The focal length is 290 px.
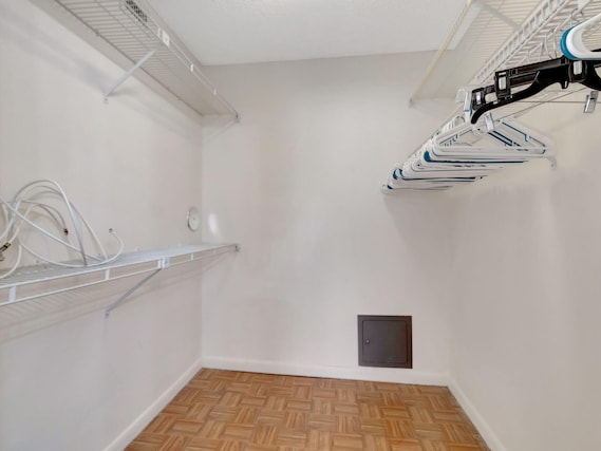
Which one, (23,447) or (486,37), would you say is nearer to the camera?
(23,447)

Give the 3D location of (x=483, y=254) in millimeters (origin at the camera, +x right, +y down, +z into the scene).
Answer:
(1183, 184, 1843)

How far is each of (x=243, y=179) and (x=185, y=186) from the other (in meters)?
0.50

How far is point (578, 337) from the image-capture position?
1.09m

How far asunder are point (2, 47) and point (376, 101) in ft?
7.39

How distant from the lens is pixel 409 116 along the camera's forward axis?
2399 mm

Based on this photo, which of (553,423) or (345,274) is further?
(345,274)

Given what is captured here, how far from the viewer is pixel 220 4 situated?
6.19ft

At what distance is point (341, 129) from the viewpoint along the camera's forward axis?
8.12 feet

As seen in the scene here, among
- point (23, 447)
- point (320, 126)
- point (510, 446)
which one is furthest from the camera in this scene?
point (320, 126)

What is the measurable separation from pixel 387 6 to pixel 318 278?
2051 mm

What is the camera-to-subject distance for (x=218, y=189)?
2.63 metres

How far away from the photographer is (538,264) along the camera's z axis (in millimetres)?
1322

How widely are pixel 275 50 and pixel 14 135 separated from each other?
191 centimetres

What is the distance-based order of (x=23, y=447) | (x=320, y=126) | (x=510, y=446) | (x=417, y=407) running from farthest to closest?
(x=320, y=126) → (x=417, y=407) → (x=510, y=446) → (x=23, y=447)

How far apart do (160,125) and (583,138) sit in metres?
2.30

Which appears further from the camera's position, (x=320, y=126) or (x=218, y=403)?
(x=320, y=126)

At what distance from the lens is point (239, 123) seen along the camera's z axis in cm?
260

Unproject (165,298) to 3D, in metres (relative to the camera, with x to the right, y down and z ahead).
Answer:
(-0.98, 0.53, 2.08)

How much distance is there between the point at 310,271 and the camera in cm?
251

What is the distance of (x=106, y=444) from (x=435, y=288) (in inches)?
95.2

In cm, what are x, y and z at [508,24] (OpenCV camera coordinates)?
(107, -104, 147)

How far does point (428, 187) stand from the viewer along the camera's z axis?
210cm
